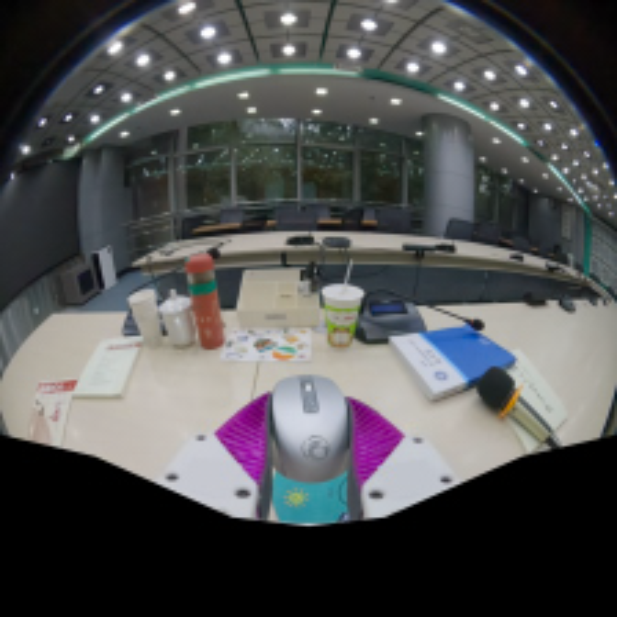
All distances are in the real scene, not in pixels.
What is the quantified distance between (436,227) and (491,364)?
3.820m

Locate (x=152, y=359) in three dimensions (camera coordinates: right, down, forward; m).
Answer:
(-0.385, 0.128, 0.494)

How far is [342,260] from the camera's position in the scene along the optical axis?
5.541ft

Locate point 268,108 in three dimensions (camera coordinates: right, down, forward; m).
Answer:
(-0.759, -3.737, 3.294)

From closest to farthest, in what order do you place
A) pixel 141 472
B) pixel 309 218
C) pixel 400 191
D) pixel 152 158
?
pixel 141 472
pixel 309 218
pixel 152 158
pixel 400 191

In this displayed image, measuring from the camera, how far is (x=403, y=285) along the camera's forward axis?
304.7 centimetres

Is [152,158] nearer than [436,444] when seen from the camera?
No

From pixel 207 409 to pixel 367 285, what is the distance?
277.3 cm

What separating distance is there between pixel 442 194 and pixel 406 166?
7.134 feet

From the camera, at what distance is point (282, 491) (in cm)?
24.5

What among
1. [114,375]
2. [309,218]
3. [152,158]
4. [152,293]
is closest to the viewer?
[114,375]

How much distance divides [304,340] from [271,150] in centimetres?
512.0

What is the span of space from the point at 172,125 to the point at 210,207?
2.202 metres

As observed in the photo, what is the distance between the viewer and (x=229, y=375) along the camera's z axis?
467 mm

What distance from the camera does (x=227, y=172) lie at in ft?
14.158

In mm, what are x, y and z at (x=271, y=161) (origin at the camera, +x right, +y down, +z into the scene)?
(-803, -3127, 4421)

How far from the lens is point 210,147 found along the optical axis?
12.953 ft

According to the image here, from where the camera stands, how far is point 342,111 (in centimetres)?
345.0

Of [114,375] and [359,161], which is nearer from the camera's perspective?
[114,375]

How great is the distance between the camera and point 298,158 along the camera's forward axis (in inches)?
175.16

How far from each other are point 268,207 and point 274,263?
12.111 feet

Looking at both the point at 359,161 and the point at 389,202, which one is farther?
the point at 389,202

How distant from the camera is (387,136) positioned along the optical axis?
4.361 m
